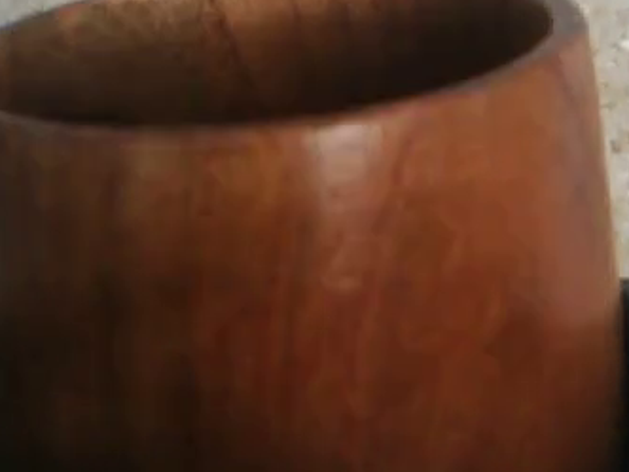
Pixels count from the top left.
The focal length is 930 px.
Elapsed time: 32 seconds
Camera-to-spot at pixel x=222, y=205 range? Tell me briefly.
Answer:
Approximately 6.8 centimeters.
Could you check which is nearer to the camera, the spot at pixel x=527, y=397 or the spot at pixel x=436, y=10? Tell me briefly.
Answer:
That's the spot at pixel x=527, y=397.
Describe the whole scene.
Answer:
A rounded brown vessel with a wood-like grain and an open top fills most of the view, seen from close up. Its inside is dark, and a soft highlight shines on its outer wall. A pale, speckled surface shows at the upper right, with something dark below it at the right edge.
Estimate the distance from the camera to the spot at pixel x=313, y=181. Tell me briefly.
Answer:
About 6.8 centimeters from the camera.
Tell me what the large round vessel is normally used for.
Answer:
Holding things or liquids
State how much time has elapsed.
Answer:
32 seconds
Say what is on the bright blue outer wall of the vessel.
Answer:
The wall is brown, not blue; it has a grain pattern and a shiny highlight.
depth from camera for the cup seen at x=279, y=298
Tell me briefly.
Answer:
It's roughly 7.0 centimeters from the lens.
